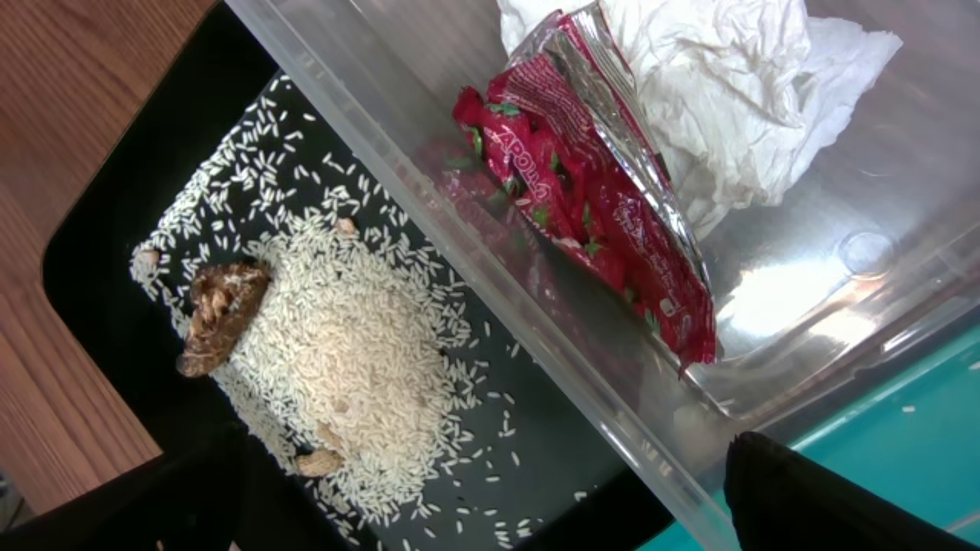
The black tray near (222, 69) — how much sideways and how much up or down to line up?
0.121 m left and 0.058 m up, roughly.

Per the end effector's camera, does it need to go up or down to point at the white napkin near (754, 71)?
The gripper should go up.

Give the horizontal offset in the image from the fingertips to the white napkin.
Roughly 0.085 m right.

